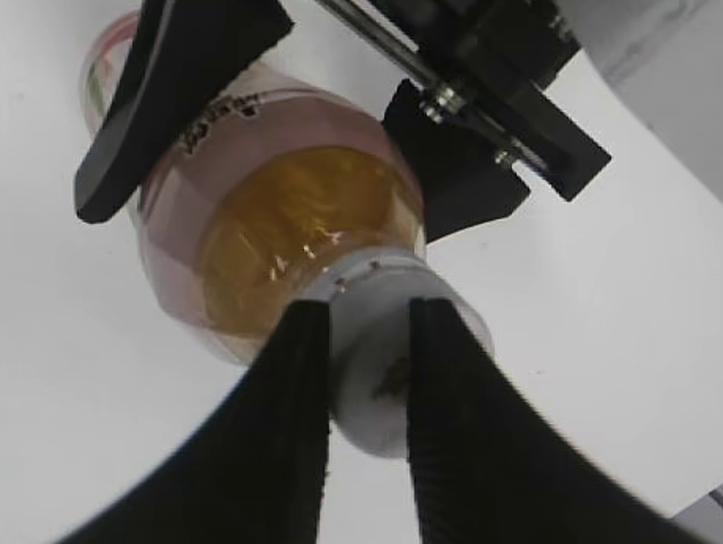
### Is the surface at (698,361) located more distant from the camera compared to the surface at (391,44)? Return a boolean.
true

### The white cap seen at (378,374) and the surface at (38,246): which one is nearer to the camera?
The white cap seen at (378,374) is nearer the lens.

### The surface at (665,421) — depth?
I'd say 50.1 cm.

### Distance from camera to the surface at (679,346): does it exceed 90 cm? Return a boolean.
false

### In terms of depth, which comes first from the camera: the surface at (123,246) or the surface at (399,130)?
The surface at (399,130), by the look of it.

